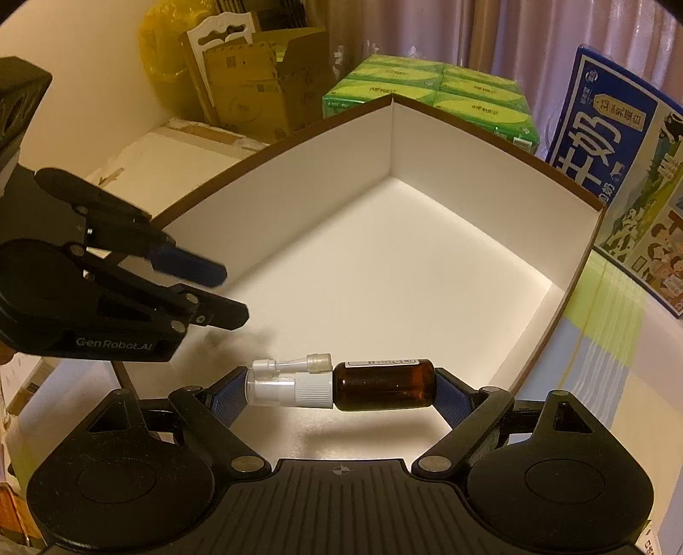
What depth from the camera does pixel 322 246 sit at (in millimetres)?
334

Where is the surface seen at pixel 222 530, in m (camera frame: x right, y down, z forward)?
(-0.019, 0.037, 0.038)

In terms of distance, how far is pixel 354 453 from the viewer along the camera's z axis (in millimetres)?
222

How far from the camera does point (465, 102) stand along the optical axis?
32.9 centimetres

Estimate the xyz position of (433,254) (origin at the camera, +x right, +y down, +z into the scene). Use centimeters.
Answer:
(9.5, -4.1, 32.0)

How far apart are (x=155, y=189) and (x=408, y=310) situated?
996 mm

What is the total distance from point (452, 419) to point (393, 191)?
0.318m

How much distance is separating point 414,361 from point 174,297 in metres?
0.112

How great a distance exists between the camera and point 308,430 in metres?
0.233

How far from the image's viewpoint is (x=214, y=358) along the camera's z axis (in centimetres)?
27.2

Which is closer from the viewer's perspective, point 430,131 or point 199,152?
point 430,131

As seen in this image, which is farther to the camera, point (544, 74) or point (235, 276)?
point (544, 74)

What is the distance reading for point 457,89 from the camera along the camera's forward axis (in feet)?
1.156

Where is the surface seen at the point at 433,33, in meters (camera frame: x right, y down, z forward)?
(0.393, -1.116, 0.981)

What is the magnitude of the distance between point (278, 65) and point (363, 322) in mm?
887

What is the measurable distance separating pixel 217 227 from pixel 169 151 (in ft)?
3.601

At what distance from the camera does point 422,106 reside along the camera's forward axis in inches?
11.12

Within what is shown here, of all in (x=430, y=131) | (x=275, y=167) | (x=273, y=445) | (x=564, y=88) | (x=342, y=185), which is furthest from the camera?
(x=564, y=88)

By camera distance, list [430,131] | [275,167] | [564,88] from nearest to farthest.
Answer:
[275,167], [430,131], [564,88]

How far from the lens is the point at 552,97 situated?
0.872 metres

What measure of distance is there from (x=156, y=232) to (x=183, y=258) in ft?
0.081

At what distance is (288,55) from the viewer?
2.494ft

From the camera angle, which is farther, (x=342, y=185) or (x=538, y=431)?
(x=342, y=185)
